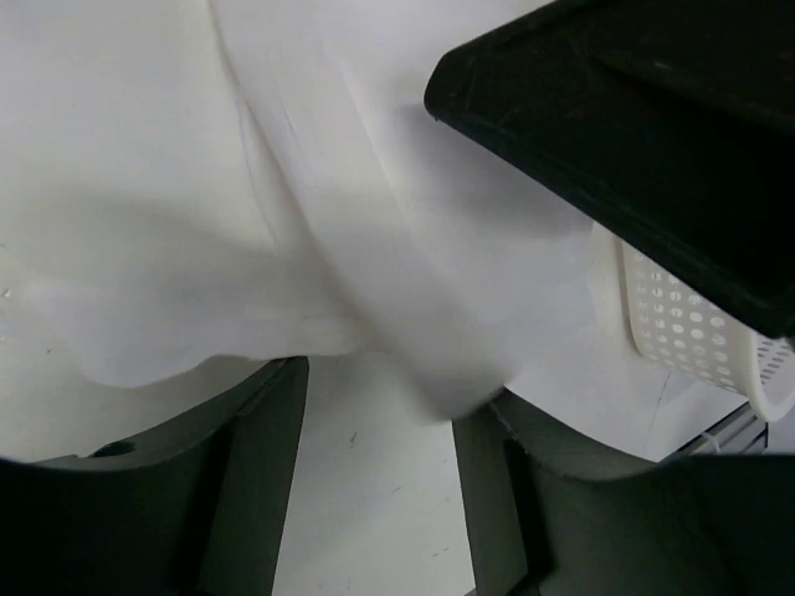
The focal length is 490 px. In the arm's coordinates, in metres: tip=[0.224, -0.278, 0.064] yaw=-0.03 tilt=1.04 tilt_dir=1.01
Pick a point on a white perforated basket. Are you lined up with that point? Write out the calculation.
White perforated basket: at (683, 332)
Where the gripper would land, going straight down: (301, 343)
Gap right in the picture ≈ 0.252 m
Gap up in the picture ≈ -0.007 m (as if seen from straight overhead; perspective puts the point's pixel above the landing spot)
Picture right, in the arm's axes = (cos(yaw), sin(yaw)) = (cos(-0.03), sin(-0.03)) = (1.000, -0.030)
Picture up, in the arm's axes = (-sin(yaw), cos(yaw)) = (0.030, 1.000)
Move = gap right × picture right + gap up × picture up = 0.252 × (1.000, -0.030) + (-0.007) × (0.030, 1.000) = (0.252, -0.015) m
Target = tip + move = (0.224, -0.278) + (0.252, -0.015) = (0.476, -0.293) m
Length of the move = √(0.252² + (-0.015)²) = 0.252 m
Lined up (within 0.02 m)? 0.252 ≥ 0.02, so no
